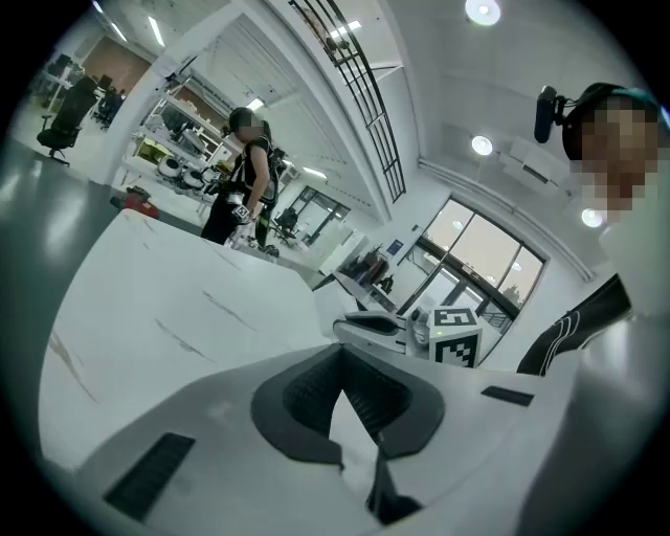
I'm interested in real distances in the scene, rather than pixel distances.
### Please estimate how far the point at <264, 318> lies from the point at <364, 159>. Use a full sentence.
The vector from the point at <264, 318> to the point at <364, 159> has a length of 10.7ft.

### Checking: how far is the point at <364, 159> from my camera right now? Use a full sentence.
Seen from the camera, the point at <364, 159> lies at a depth of 8.8ft.

### Looking at this photo, would you say the point at <478, 281> is nearer to the camera than the point at <264, 318>? True or false?
False

### Let me know whether the point at <333, 150> is farther from the camera than 4.8ft. True or false?
True

### So how far away from us is the point at <458, 163> in this picture? Use a full sentence.
The camera depth at the point at <458, 163> is 11.7ft.

### which one is more distant the point at <458, 209> or the point at <220, 162>
Use a full sentence.
Of the point at <458, 209> and the point at <220, 162>, the more distant from the viewpoint is the point at <458, 209>.

### How far do you reckon the point at <333, 150> is from the point at <478, 281>? Use a full sentence.
A string stretched from the point at <333, 150> to the point at <478, 281> would measure 15.5ft.

